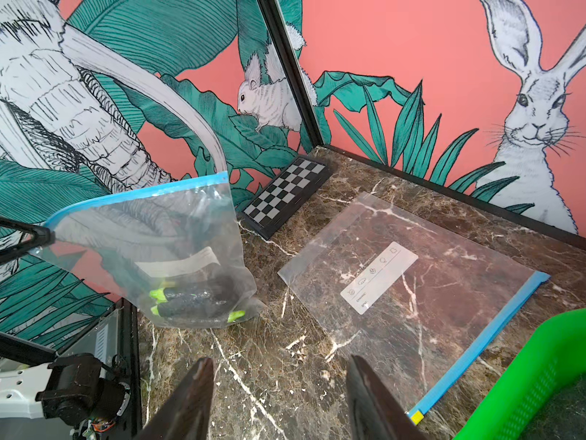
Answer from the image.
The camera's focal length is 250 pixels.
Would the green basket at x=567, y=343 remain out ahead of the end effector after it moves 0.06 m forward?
Yes
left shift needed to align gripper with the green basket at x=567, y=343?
No
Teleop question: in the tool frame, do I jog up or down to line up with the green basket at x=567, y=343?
Down
